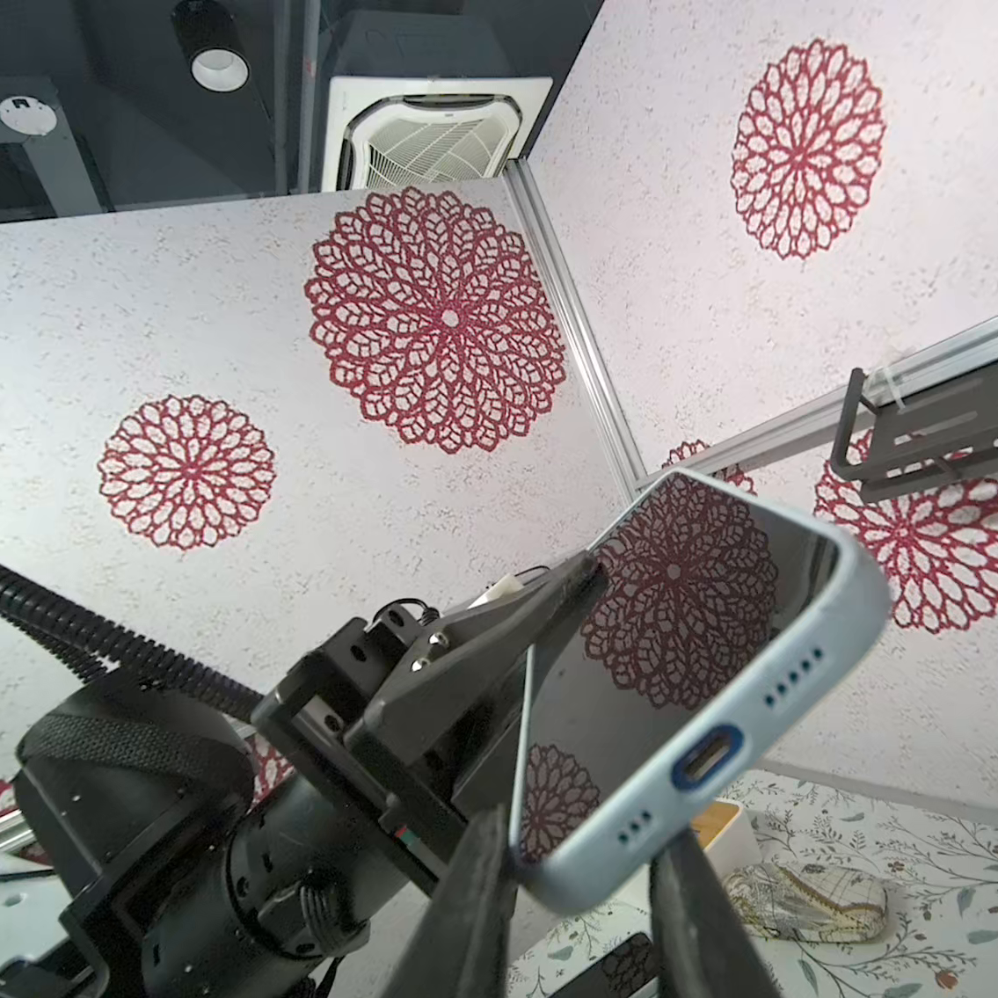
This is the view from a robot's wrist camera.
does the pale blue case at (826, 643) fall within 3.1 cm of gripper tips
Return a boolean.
false

